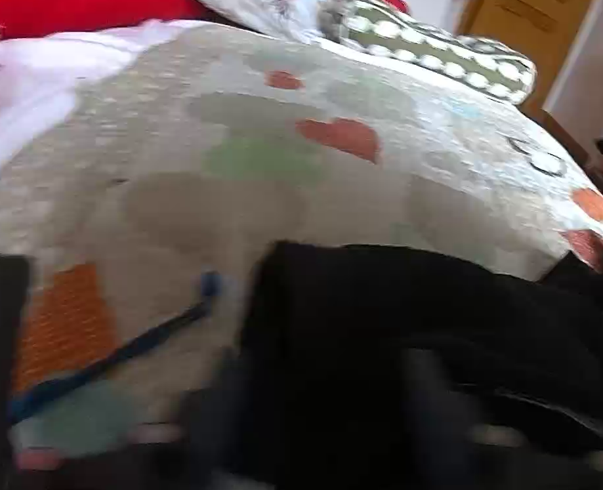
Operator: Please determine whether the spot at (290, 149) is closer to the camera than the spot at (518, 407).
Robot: No
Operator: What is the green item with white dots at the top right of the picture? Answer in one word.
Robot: pillow
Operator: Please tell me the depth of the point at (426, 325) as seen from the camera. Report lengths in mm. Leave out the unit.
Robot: 177
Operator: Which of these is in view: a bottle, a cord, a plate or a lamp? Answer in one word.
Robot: cord
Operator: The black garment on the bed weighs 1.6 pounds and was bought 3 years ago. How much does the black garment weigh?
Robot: 1.6 pounds
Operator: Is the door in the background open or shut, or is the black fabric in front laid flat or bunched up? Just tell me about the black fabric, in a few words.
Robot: bunched up
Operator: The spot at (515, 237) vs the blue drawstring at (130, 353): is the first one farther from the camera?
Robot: Yes
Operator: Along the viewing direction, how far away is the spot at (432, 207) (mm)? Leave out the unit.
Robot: 339
